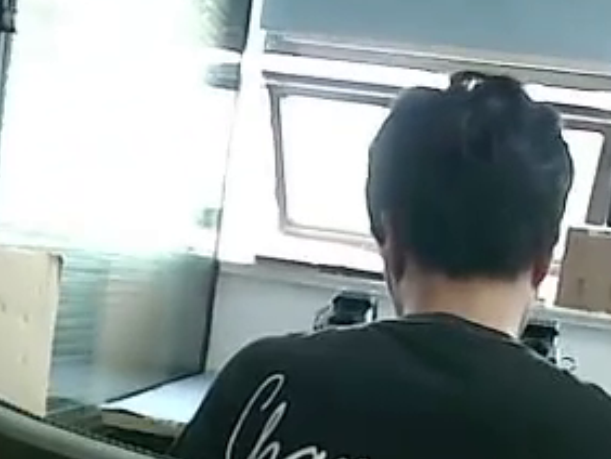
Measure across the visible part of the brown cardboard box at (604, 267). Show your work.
True size ≈ 17.6 cm
Edges: (599, 309), (609, 228)
Size in the image = √((609 − 599)² + (309 − 228)²) = 82 px
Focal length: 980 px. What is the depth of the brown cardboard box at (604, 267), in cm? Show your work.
Depth = focal length × true size ÷ size in the image = 980 × 17.6 ÷ 82 = 210.3 cm
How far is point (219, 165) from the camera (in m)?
2.001
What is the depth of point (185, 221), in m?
1.869
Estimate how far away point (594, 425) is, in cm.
80.9
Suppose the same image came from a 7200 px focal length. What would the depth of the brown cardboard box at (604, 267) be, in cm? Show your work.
Depth = focal length × true size ÷ size in the image = 7200 × 17.6 ÷ 82 = 1545.4 cm
